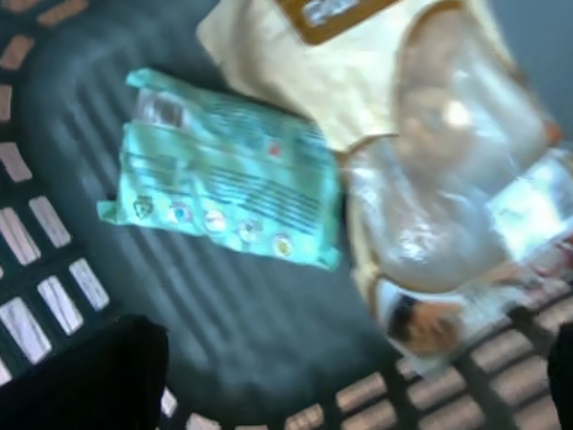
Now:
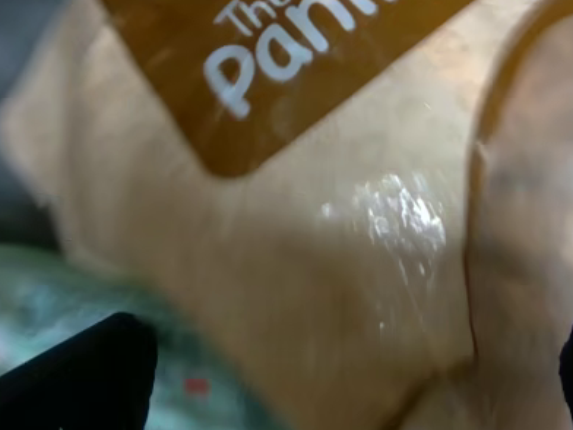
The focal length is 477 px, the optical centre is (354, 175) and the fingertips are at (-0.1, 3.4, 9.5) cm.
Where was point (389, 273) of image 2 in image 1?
[367, 90]
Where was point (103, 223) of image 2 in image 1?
[256, 62]
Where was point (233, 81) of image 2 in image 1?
[317, 12]
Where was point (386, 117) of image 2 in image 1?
[369, 32]
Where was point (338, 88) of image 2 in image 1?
[355, 18]
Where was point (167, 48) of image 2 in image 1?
out of view
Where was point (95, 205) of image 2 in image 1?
[253, 54]
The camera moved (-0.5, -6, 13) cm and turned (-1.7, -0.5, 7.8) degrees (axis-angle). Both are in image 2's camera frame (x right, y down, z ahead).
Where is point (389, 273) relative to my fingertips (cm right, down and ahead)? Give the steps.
In image 1: (367, 90)
Lens distortion: small
With the camera's turn undone = (367, 90) rotated by (1.7, 0.5, -7.8) degrees = (359, 74)
Parallax in y = 74 − 273 = -199 px
Pixels from centre = 74 − 175 = -101 px
Depth = (focal length × move down − pixels from centre × move ahead) / parallax = (477 × (-6) − (-101) × 13) / (-199) = (-2862 − (-1313)) / (-199) = -1549 / (-199) = 7.8 cm
Right of the camera = (x − centre x) × depth / focal length = (389 − 354) × 7.8 / 477 = 0.6 cm
Down from the camera = (y − centre y) × depth / focal length = (273 − 175) × 7.8 / 477 = 1.6 cm
From the fingertips = (right, down, depth) − fingertips = (0.6, 1.6, 7.8) − (-0.1, 3.4, 9.5) = (0.7, -1.8, -1.7) cm
Between the fingers? no
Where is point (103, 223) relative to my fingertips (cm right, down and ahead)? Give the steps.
In image 1: (256, 62)
Lens distortion: small
With the camera's turn undone = (256, 62) rotated by (1.7, 0.5, -7.8) degrees = (244, 61)
Parallax in y = 61 − 223 = -162 px
Pixels from centre = 61 − 175 = -114 px
Depth = (focal length × move down − pixels from centre × move ahead) / parallax = (477 × (-6) − (-114) × 13) / (-162) = (-2862 − (-1482)) / (-162) = -1380 / (-162) = 8.5 cm
Right of the camera = (x − centre x) × depth / focal length = (103 − 354) × 8.5 / 477 = -4.5 cm
Down from the camera = (y − centre y) × depth / focal length = (223 − 175) × 8.5 / 477 = 0.9 cm
From the fingertips = (right, down, depth) − fingertips = (-4.5, 0.9, 8.5) − (-0.1, 3.4, 9.5) = (-4.4, -2.5, -1.0) cm
Between the fingers? no
